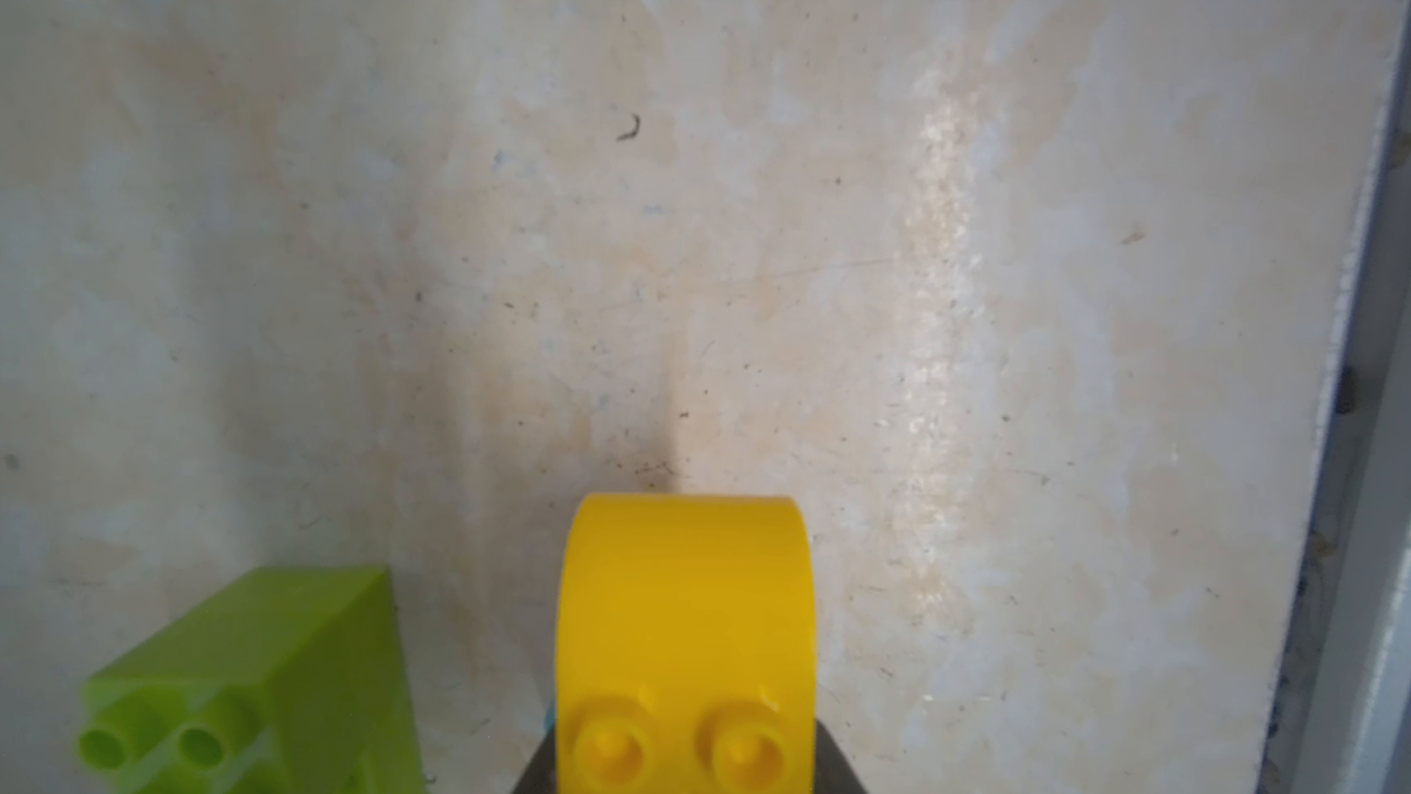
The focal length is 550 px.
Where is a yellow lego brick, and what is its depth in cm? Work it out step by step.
Location: (688, 615)
Edges: (557, 690), (814, 690)
Span in pixels = 814 - 557 = 257 px
Real span ≈ 3.1 cm
Depth = focal length * real span / span in pixels = 550 * 3.1 / 257 = 6.6 cm
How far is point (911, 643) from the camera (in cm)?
12.5
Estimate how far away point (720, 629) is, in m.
0.066
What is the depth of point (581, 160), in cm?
10.2
